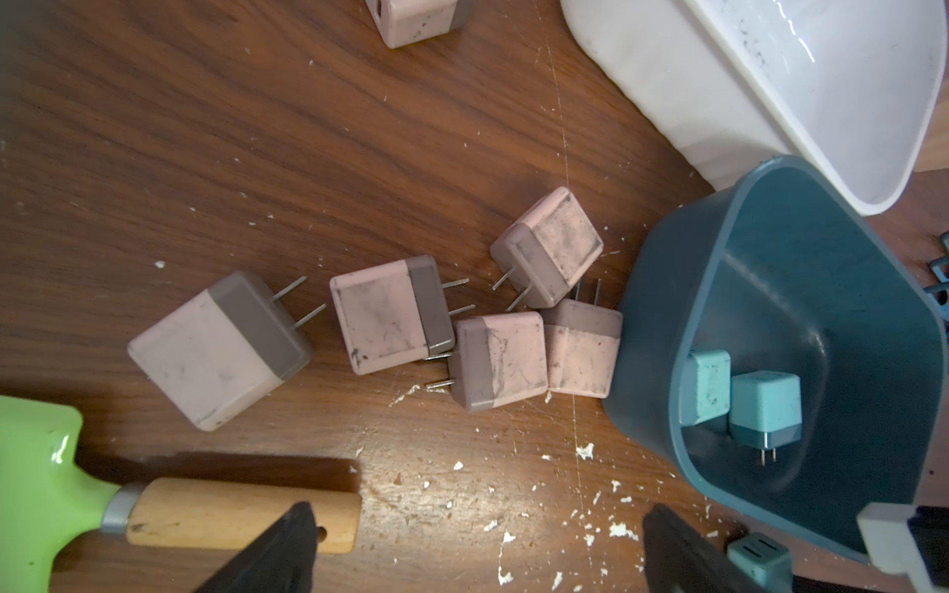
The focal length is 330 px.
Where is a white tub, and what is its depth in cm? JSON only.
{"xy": [756, 79], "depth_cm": 15.0}
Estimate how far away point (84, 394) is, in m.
0.127
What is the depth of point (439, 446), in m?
0.176
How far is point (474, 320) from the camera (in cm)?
15.4
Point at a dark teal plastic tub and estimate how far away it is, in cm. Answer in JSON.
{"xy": [766, 275], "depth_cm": 24.2}
